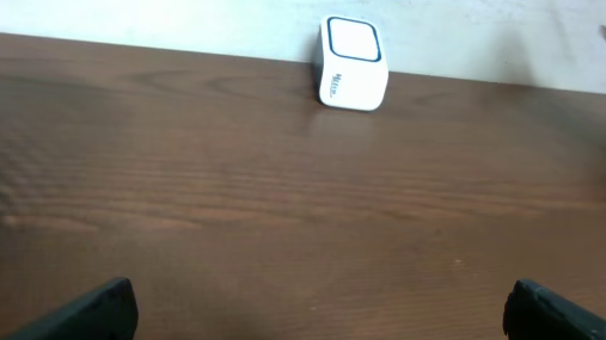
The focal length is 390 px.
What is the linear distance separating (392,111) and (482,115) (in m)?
0.16

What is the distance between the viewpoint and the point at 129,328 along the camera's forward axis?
0.10 metres

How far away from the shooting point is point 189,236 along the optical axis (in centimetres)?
30.2

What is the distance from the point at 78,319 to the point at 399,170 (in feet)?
1.26

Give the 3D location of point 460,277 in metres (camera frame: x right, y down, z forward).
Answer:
(0.133, 0.090, 0.321)

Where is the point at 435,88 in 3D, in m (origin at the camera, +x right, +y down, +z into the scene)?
(0.222, -0.136, 0.638)

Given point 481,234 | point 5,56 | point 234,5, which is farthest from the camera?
point 234,5

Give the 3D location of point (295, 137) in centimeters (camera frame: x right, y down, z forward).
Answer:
(-0.8, -3.7, 44.1)

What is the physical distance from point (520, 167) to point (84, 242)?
1.590 feet

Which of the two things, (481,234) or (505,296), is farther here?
(481,234)

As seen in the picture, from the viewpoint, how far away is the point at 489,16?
0.64 m

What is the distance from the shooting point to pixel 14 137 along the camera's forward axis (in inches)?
13.89

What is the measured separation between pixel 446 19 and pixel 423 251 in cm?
44.6

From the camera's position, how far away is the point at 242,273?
285mm

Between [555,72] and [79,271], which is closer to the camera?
[79,271]

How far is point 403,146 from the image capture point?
474mm

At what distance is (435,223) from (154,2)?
45.1 cm

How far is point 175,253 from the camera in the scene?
0.945 feet

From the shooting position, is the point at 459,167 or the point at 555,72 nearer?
the point at 459,167

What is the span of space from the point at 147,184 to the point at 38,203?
78 mm

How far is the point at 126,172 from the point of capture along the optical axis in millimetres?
345

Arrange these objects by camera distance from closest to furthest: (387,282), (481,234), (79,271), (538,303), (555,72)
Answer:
(538,303)
(79,271)
(387,282)
(481,234)
(555,72)

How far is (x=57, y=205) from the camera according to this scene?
0.990ft
